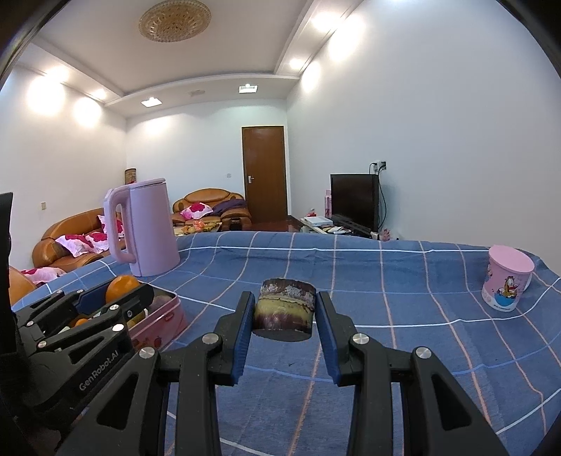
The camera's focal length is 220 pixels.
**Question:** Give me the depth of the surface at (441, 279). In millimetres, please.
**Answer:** 311 mm

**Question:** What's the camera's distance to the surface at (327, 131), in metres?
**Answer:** 2.387 m

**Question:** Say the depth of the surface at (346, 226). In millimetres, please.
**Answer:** 1925 mm

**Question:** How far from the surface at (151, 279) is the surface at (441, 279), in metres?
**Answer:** 0.586 m

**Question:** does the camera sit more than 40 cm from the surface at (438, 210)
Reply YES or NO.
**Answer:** YES

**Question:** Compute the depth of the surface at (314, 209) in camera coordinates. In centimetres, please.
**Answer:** 323.1 cm

